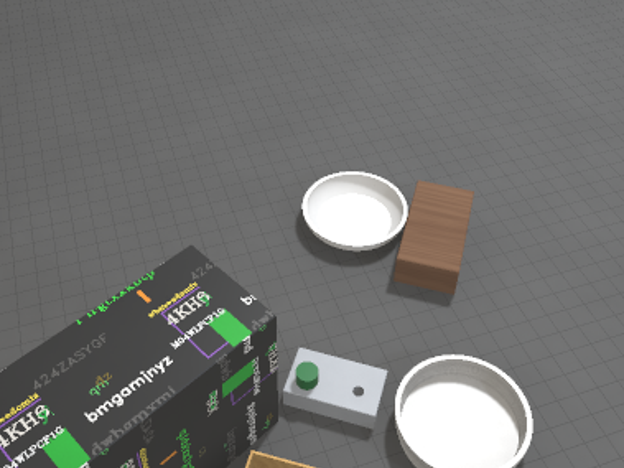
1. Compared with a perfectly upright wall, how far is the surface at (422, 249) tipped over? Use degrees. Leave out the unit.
90
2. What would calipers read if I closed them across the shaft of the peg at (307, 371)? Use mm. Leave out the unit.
17
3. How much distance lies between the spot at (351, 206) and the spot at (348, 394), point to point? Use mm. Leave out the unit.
209
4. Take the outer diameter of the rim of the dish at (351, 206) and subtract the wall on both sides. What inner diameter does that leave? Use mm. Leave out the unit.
88
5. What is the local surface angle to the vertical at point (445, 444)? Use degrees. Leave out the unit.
90
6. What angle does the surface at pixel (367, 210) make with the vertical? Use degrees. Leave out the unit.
90
